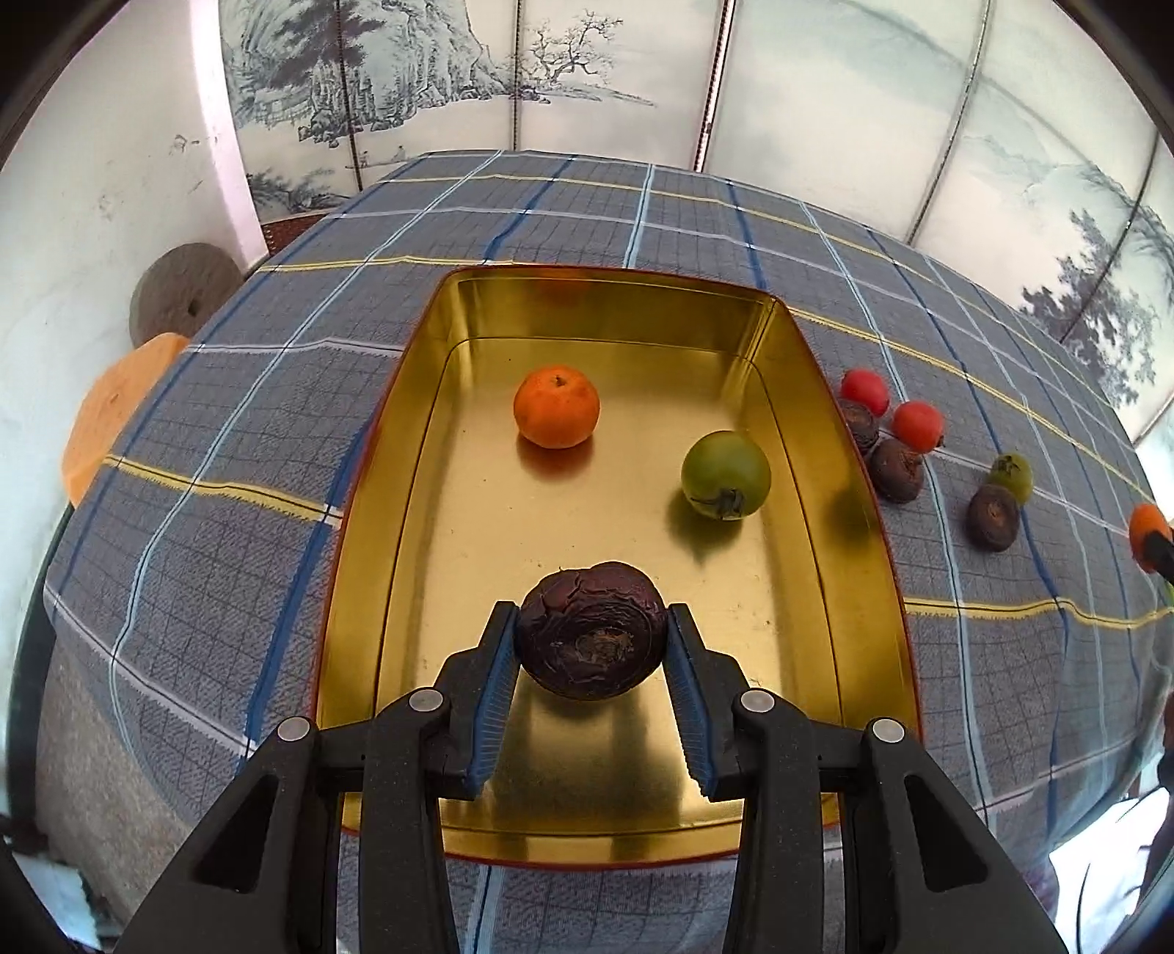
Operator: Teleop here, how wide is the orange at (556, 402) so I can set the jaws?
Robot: 37 millimetres
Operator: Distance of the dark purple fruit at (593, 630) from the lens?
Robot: 103 millimetres
